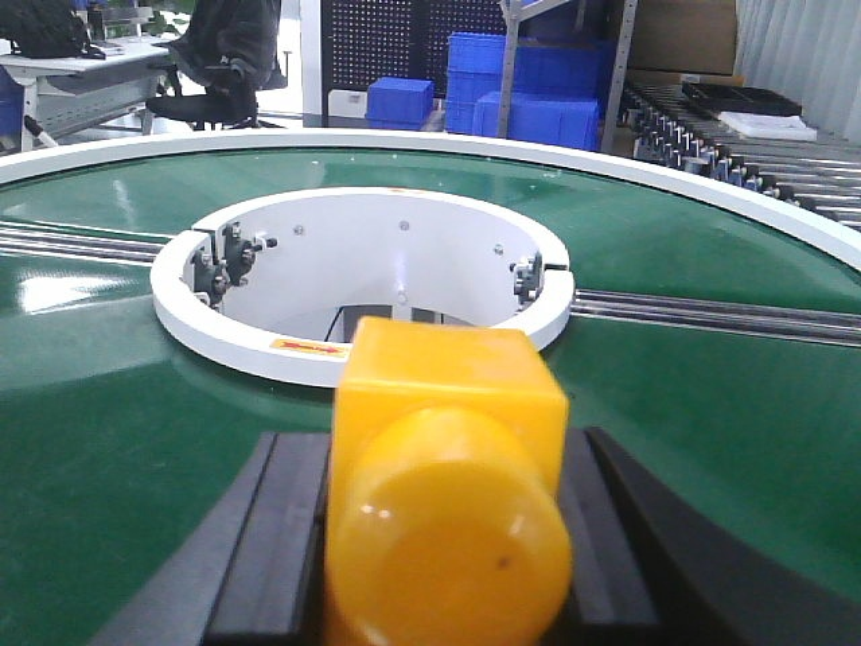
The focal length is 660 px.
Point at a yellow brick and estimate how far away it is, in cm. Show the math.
Location: (452, 405)
Edges: (328, 481), (558, 481)
Span in the image = 558 - 328 = 230 px
Real span: about 3.3 cm
Depth = focal length * real span / span in the image = 660 * 3.3 / 230 = 9.5 cm
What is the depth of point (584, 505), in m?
0.102
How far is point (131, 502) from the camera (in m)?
0.542
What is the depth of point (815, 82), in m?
2.774
